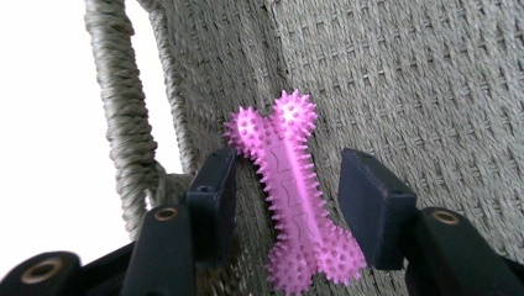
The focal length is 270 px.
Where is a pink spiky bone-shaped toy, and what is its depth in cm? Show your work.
Pixel: (315, 248)
Edges: (267, 117), (317, 271)
Apparent size = sqrt((317 - 267)**2 + (271 - 117)**2) = 162 px
Real size ~ 9.3 cm
Depth = focal length * real size / apparent size = 270 * 9.3 / 162 = 15.5 cm
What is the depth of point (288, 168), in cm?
15.7
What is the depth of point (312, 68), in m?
0.185
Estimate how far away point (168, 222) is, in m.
0.063
